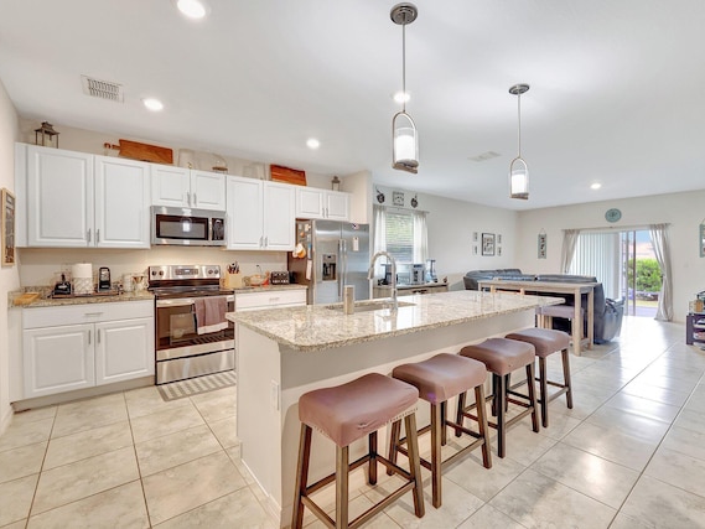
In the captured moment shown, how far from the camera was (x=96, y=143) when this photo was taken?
363 cm

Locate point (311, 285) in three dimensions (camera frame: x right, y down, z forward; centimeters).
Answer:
(-52, 27, 449)

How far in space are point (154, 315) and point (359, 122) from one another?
2.69 m

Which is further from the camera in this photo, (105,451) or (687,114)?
(687,114)

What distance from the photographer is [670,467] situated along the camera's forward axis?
6.49ft

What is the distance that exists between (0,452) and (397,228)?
5430 mm

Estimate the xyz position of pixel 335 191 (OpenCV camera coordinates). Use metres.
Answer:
(-0.24, -1.06, 5.03)

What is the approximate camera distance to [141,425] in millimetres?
2684

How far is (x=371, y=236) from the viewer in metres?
5.37

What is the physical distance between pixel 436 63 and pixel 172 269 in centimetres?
334

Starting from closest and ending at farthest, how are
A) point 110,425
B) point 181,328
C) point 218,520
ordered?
point 218,520
point 110,425
point 181,328

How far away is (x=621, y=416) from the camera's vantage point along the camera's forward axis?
2.62 m

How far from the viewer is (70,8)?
1.86m

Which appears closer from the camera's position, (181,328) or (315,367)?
(315,367)

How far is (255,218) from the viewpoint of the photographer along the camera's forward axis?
169 inches

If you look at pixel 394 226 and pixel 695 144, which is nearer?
pixel 695 144

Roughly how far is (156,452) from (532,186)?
6363 mm

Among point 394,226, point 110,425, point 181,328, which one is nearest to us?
point 110,425

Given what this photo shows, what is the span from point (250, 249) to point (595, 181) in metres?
5.56

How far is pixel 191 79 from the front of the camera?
2.55 metres

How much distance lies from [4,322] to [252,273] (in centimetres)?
233

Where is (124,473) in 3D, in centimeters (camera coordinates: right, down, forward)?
(-133, 122, 209)

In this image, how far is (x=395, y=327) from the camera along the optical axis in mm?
1705
